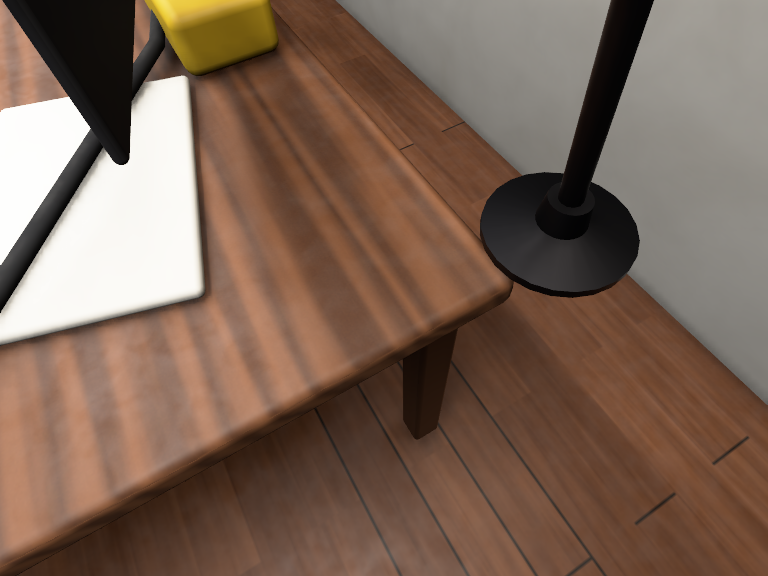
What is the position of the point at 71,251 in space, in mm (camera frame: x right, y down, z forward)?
(-365, -43, 544)

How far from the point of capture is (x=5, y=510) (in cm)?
41.2

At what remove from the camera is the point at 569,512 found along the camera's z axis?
109.3cm

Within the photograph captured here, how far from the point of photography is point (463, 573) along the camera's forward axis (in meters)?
1.036

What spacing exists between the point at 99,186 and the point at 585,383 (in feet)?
3.906

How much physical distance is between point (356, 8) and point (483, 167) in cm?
115.1

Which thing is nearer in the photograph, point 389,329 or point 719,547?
point 389,329

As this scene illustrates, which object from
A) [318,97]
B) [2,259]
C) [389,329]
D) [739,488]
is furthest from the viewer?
[739,488]

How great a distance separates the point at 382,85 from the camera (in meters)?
1.997

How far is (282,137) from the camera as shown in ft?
2.181

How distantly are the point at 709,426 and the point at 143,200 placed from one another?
4.473 feet

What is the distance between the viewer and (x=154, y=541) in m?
1.092

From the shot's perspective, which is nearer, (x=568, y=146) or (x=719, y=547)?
(x=719, y=547)

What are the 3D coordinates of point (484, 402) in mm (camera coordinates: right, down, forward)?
(268, 305, 1241)

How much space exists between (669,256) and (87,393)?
4.456 ft

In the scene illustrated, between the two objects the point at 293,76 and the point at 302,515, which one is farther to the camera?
the point at 302,515

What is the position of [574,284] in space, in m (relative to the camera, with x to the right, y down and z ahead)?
(0.204, -0.004, 0.499)

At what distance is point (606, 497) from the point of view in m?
1.108

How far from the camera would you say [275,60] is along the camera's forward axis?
0.768 m

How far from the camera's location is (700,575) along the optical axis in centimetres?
101.8

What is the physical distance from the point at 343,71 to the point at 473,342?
140.1 centimetres

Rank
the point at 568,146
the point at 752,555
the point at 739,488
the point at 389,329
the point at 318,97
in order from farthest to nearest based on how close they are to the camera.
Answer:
the point at 568,146, the point at 739,488, the point at 752,555, the point at 318,97, the point at 389,329

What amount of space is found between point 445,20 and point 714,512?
1.686 m
